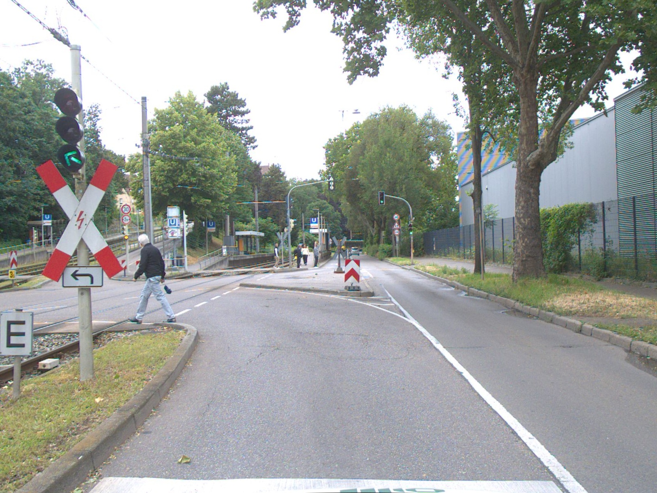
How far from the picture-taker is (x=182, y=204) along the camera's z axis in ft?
196

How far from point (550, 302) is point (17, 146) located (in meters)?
69.0

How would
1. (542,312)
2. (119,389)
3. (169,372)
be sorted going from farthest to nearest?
(542,312), (169,372), (119,389)

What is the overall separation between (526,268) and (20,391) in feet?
48.4

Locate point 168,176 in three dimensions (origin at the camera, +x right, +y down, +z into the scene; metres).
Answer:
(-13.77, -5.72, 57.89)

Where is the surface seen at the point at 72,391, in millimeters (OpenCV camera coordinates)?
(-2550, 1374, 6734)

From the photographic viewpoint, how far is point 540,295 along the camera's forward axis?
16186 millimetres

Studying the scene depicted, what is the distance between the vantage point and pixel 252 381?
763 cm

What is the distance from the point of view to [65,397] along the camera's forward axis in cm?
649

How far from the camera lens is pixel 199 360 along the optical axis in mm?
8927

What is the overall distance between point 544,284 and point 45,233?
59.9 metres

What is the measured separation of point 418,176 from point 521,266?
5376cm

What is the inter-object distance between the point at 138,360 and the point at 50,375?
103 centimetres

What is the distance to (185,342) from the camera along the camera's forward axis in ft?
32.7

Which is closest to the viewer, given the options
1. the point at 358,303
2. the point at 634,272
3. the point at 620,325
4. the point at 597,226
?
the point at 620,325

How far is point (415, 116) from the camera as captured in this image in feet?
247

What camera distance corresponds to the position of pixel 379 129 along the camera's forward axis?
225 ft

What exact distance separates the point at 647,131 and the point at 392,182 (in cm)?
4194

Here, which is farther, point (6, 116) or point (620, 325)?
point (6, 116)

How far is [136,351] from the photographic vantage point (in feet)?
29.8

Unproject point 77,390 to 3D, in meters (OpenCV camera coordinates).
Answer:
(-2.50, 1.38, 6.76)

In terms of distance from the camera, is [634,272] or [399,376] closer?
[399,376]

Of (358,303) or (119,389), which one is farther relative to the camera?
(358,303)
